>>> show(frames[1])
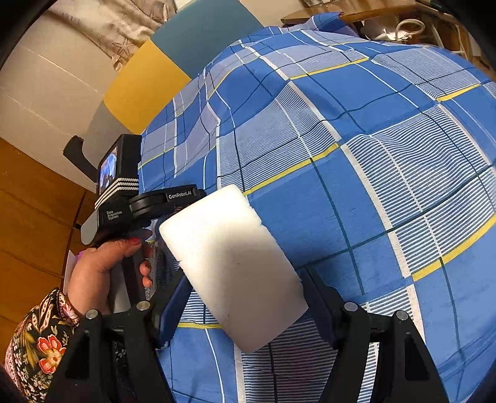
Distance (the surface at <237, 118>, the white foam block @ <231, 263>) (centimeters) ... 32
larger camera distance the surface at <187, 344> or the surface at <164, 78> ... surface at <164, 78>
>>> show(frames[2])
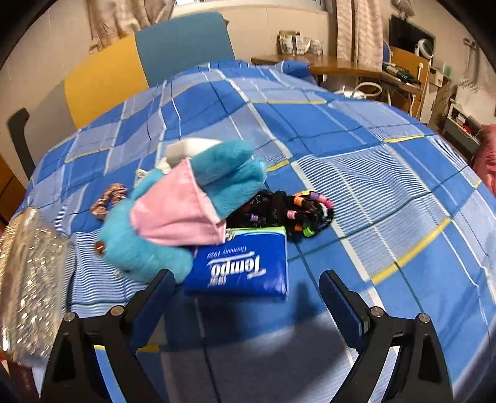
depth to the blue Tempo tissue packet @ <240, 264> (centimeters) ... 13
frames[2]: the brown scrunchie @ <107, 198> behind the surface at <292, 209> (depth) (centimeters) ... 7
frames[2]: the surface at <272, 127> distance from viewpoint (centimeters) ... 26
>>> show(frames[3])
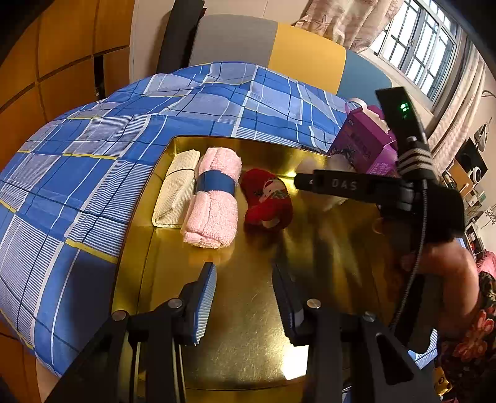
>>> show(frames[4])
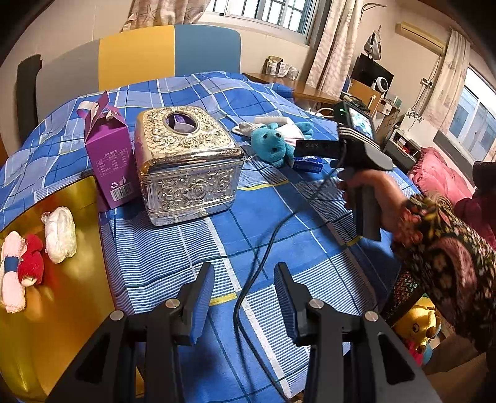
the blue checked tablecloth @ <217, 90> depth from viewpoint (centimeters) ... 56
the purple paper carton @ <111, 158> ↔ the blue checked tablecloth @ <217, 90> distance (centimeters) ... 54
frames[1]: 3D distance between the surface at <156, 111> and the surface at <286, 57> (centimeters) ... 64
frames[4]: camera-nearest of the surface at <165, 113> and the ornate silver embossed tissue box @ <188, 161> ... ornate silver embossed tissue box @ <188, 161>
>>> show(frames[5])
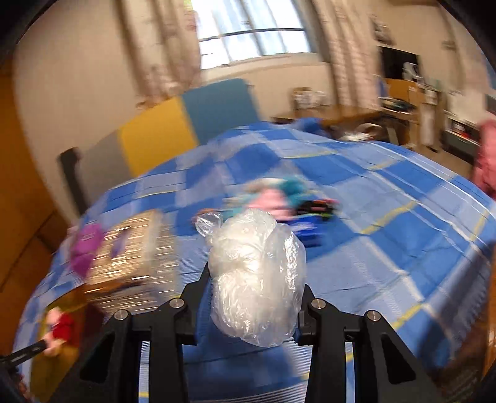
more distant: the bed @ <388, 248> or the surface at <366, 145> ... surface at <366, 145>
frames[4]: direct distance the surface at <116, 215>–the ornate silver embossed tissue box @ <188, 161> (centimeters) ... 15
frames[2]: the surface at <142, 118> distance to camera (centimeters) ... 41
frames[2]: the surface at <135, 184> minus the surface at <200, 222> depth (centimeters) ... 12
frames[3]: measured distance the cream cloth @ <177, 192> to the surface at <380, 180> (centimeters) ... 19
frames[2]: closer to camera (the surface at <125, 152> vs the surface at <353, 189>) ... surface at <353, 189>
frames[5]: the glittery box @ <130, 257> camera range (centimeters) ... 20
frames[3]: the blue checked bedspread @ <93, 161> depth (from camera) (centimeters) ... 24
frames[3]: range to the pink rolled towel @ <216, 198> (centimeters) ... 18
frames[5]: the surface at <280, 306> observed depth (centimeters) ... 8
